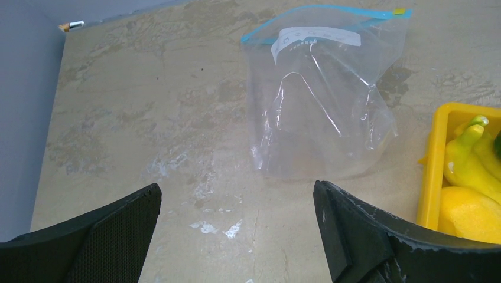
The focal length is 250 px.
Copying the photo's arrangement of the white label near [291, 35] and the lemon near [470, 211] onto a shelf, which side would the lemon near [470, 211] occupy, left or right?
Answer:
right
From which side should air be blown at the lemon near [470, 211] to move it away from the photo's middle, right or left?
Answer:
left
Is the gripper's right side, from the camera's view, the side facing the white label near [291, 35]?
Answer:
yes
